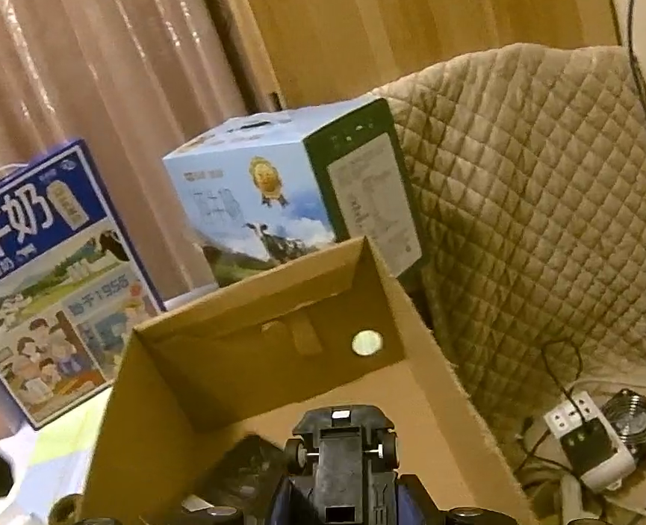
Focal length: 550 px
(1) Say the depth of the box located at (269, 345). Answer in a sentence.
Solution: Along the camera's viewing axis, the box located at (269, 345) is 467 millimetres out.
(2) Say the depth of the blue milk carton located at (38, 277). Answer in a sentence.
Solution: Along the camera's viewing axis, the blue milk carton located at (38, 277) is 568 millimetres out.
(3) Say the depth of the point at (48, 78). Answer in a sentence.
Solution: Along the camera's viewing axis, the point at (48, 78) is 1392 millimetres out.
